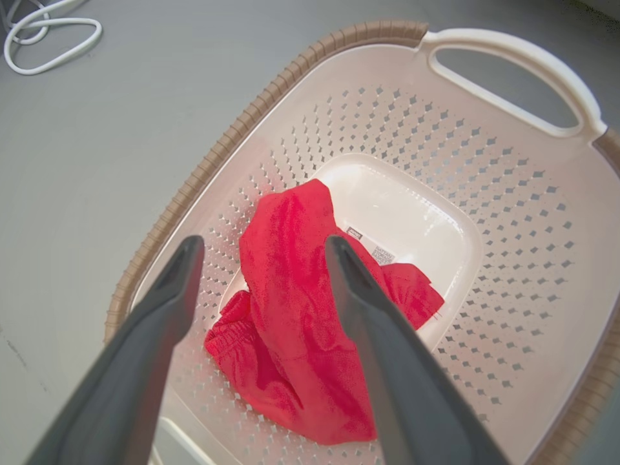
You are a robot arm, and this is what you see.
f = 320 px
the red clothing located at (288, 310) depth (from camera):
9 inches.
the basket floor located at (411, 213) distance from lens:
13 inches.
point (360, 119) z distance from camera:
11 inches.
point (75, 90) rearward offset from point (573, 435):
9 inches.
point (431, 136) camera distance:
11 inches.
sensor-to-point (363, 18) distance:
15 inches.
